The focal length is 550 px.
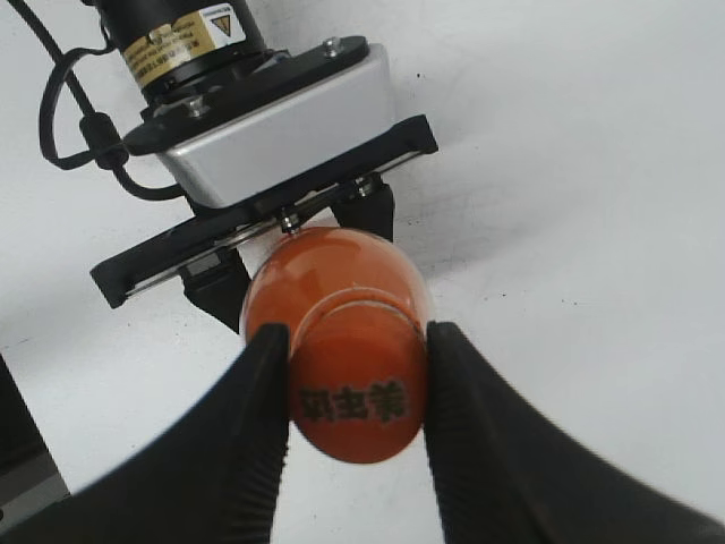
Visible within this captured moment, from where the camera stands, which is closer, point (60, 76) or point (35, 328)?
point (60, 76)

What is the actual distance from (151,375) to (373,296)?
269 millimetres

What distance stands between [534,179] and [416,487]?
0.700ft

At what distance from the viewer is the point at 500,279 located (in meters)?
0.361

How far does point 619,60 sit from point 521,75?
6.5 cm

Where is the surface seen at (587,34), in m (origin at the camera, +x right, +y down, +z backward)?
(0.142, -0.139, -0.359)

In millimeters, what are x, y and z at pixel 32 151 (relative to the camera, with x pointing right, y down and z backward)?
(-197, -59, -332)

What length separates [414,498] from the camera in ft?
1.186

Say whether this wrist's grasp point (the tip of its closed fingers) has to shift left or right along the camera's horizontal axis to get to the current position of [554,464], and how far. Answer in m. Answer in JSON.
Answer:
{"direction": "right", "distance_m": 0.025}

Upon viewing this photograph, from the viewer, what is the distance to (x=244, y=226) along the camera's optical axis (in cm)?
22.4

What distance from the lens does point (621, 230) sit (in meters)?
0.366

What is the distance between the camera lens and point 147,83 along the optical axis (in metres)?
0.214

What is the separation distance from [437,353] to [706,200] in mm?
344

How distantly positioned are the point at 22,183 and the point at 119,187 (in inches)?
2.18

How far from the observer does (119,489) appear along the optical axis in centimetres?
6.5

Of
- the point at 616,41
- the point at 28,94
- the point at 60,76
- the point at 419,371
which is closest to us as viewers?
the point at 419,371

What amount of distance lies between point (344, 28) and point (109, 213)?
7.20 inches

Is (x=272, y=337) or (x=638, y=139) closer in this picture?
(x=272, y=337)

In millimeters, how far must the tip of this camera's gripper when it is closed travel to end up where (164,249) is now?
130

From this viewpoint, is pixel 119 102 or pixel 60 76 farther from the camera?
pixel 119 102

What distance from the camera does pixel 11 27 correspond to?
32.7 cm

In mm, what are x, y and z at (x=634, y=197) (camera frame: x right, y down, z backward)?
(176, -35, -366)

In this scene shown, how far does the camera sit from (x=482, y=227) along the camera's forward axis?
0.359 metres

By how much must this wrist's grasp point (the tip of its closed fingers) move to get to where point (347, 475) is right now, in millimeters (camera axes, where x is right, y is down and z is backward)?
(-10, 118, -236)

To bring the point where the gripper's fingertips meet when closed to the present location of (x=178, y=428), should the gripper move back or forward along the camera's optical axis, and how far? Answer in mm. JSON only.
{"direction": "back", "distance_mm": 41}

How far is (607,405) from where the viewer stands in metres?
0.370

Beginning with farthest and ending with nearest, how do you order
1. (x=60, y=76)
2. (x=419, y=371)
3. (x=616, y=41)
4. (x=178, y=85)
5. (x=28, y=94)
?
1. (x=616, y=41)
2. (x=28, y=94)
3. (x=60, y=76)
4. (x=178, y=85)
5. (x=419, y=371)
